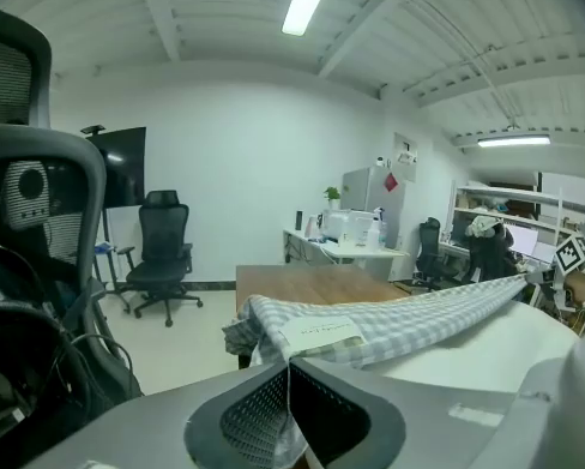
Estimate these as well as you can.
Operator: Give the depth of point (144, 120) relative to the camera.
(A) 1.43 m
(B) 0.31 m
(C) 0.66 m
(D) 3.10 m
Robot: A
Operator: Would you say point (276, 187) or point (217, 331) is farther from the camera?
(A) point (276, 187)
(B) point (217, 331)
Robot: A
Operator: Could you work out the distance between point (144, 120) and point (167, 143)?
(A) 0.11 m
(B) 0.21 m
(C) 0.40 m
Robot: C
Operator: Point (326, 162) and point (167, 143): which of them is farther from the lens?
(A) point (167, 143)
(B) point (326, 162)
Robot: B
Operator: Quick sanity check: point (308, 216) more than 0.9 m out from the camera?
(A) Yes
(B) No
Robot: A
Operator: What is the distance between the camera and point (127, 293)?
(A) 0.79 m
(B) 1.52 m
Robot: B
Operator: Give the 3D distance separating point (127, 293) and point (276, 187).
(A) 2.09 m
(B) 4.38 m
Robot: A
